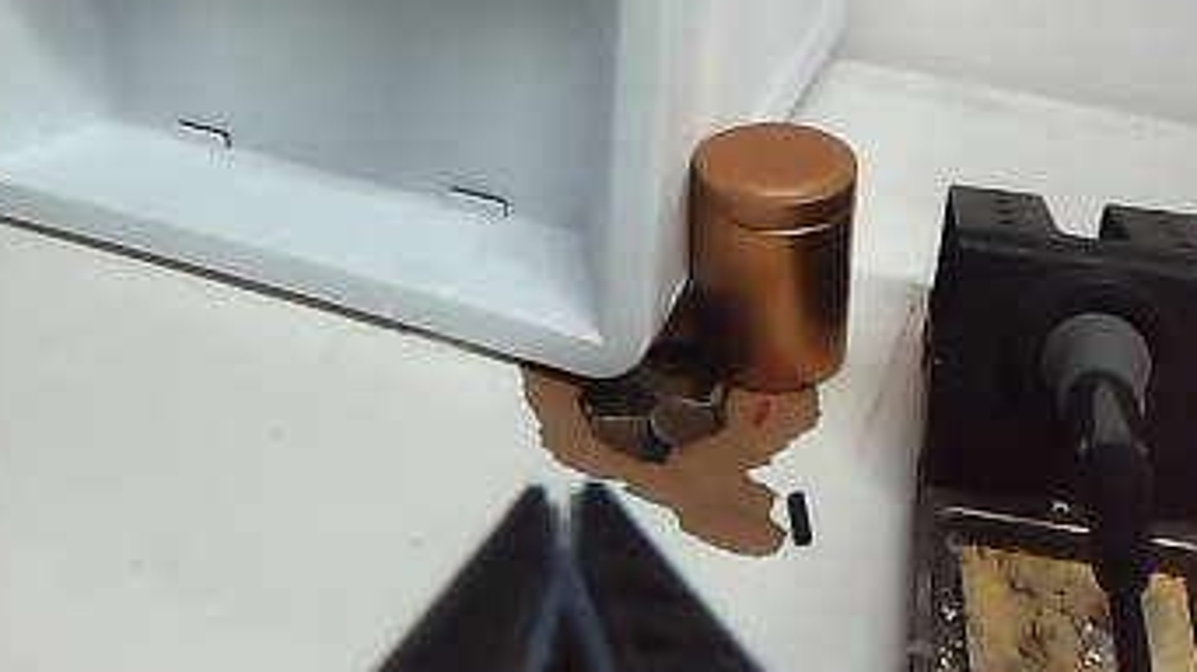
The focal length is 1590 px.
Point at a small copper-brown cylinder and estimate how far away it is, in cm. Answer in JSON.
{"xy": [775, 183], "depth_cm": 43.8}
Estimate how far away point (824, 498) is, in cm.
42.3
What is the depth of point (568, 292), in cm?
47.0
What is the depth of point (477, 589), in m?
0.088
